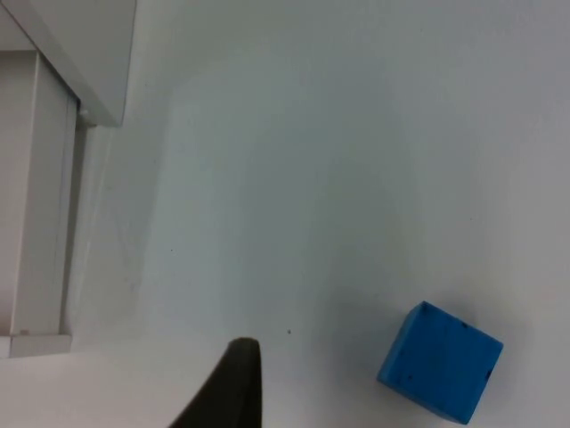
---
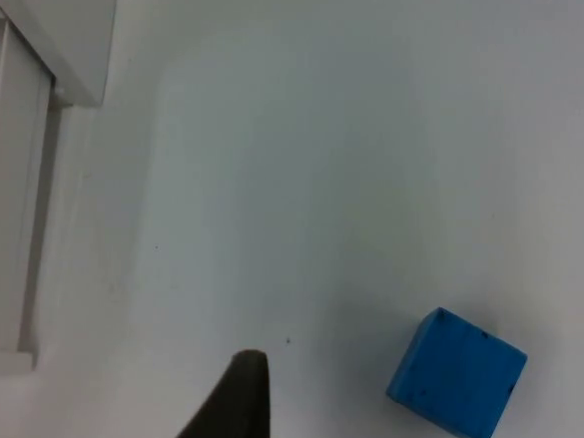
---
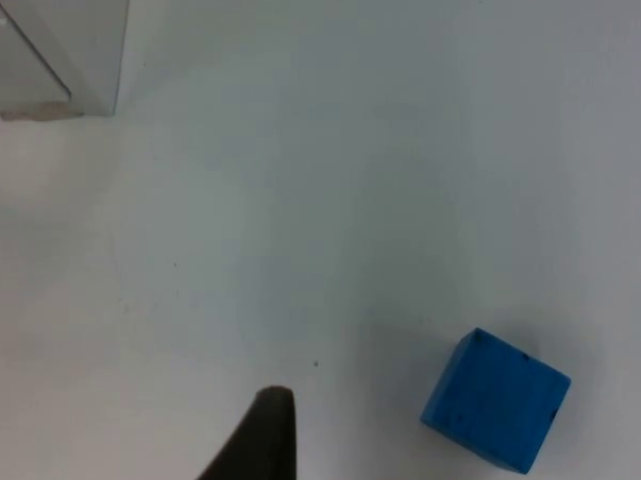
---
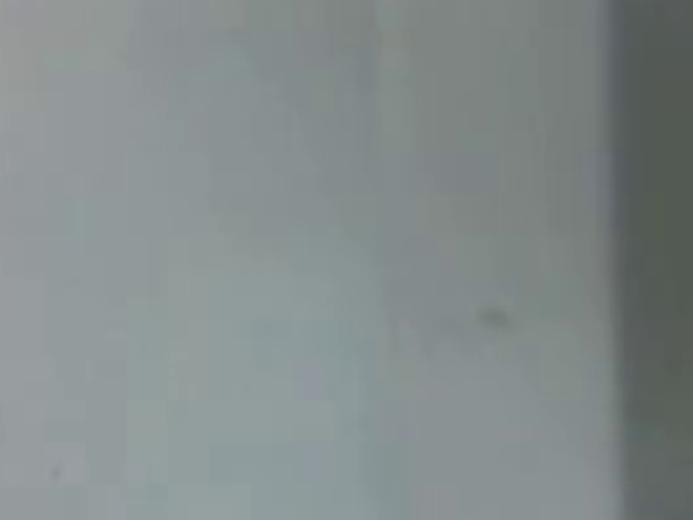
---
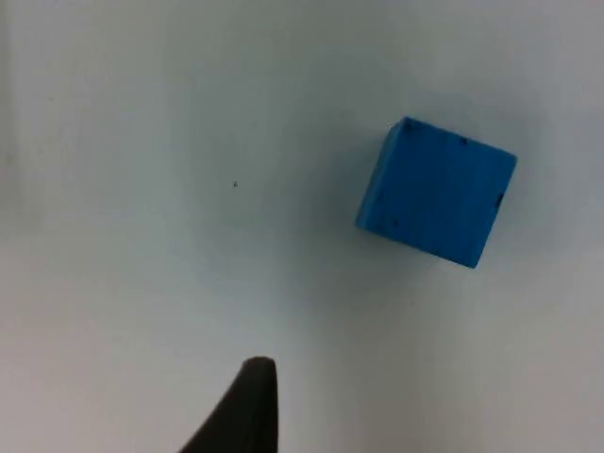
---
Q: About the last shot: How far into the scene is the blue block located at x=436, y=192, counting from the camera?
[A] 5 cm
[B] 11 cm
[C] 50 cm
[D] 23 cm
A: D
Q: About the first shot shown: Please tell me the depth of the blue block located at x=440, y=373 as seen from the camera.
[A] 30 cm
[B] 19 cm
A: A
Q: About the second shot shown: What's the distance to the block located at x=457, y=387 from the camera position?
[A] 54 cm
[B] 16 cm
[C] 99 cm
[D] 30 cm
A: D
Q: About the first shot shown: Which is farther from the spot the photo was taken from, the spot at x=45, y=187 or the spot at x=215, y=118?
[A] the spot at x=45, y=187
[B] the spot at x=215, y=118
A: B
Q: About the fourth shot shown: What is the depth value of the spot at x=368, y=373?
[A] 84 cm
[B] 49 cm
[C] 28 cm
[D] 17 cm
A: D
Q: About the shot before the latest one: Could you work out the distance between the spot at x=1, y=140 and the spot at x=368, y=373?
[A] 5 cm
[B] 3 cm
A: A
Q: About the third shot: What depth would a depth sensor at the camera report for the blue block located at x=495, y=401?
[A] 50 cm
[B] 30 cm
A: B
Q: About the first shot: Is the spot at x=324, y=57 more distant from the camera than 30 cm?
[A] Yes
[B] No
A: A
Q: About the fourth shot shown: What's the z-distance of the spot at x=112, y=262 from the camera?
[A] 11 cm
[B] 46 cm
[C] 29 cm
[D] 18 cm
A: D
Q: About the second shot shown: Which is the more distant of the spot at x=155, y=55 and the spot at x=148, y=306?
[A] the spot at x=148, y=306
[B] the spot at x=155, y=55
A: B
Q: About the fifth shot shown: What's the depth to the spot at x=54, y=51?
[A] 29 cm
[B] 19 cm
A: A
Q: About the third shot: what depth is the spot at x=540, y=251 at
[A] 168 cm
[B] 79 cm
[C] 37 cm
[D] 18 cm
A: C
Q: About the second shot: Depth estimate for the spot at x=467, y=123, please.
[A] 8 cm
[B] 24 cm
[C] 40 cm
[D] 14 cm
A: C
